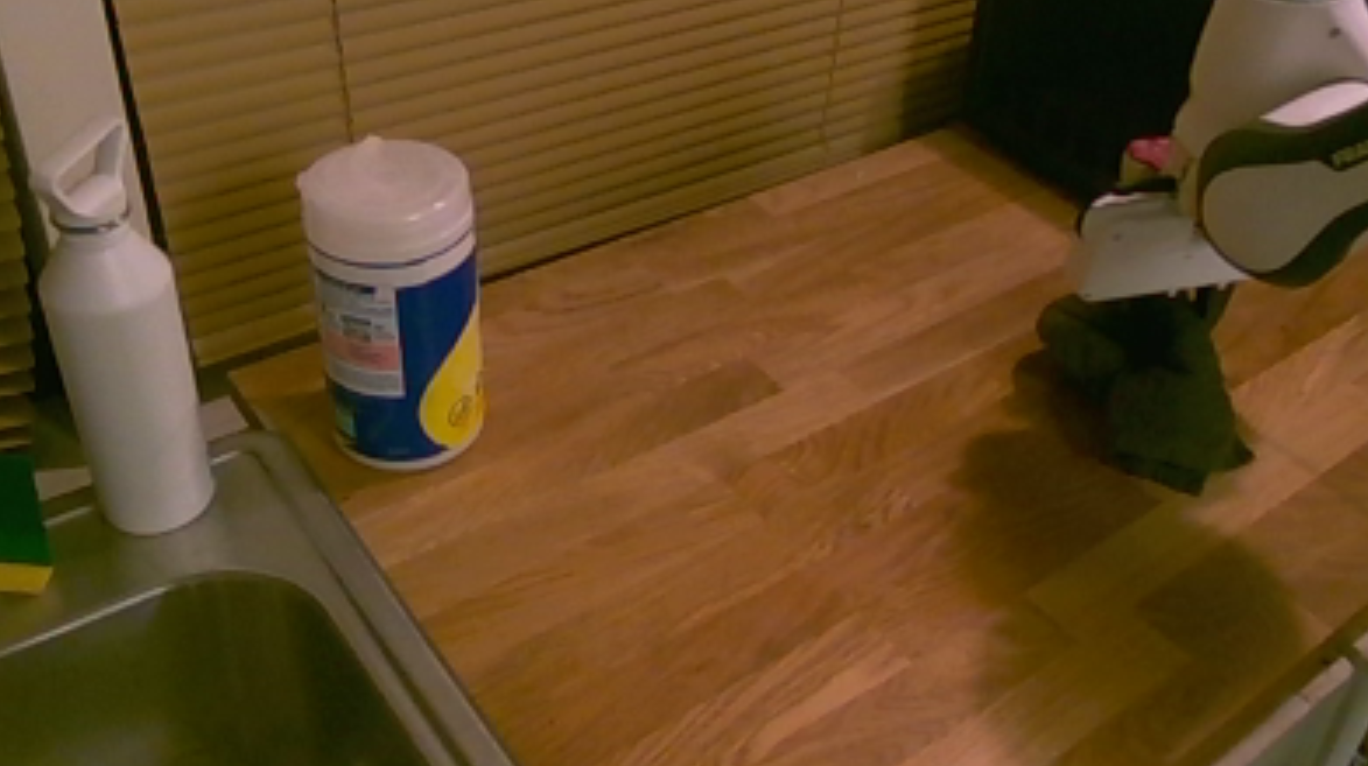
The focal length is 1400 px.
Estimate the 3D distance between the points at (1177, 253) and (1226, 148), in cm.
18.9
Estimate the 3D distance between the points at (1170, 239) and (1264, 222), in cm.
19.1
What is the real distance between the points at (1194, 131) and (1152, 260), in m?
0.106
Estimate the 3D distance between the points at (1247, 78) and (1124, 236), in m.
0.142
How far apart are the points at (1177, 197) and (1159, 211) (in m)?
0.016
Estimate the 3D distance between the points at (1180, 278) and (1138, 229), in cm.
6.9
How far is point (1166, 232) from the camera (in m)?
0.950
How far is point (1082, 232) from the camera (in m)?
0.954
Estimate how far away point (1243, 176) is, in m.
0.775
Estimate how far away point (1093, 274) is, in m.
0.964
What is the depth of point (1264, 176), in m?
0.765
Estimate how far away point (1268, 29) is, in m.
0.828
